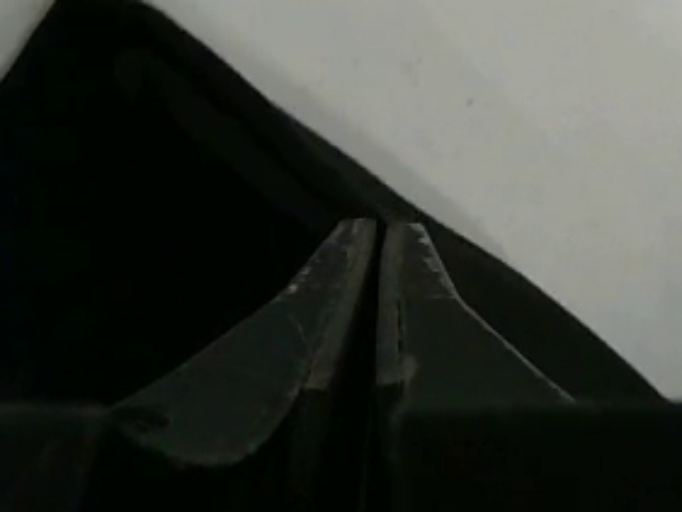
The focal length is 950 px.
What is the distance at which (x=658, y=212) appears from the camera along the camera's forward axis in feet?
1.834

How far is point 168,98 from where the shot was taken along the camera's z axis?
286 millimetres

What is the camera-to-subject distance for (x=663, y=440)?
3.4 cm

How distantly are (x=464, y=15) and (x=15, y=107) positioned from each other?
0.694ft

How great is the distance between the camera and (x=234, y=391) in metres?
0.083

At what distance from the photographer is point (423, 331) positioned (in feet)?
0.319

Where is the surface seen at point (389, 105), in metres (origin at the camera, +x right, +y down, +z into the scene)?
(0.019, -0.059, 0.366)

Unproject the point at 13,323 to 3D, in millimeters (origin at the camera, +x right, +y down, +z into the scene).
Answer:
(-86, 17, 260)

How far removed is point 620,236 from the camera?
0.524 meters

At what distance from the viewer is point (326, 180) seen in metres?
0.333

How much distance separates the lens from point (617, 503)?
1.29 inches

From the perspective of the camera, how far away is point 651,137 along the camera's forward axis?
54.6cm

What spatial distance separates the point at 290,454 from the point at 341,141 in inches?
11.63

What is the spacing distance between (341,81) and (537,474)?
0.321 meters

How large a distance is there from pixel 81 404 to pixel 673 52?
0.432 metres

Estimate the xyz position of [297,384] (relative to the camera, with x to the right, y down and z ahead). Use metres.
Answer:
(-0.004, 0.011, 0.085)
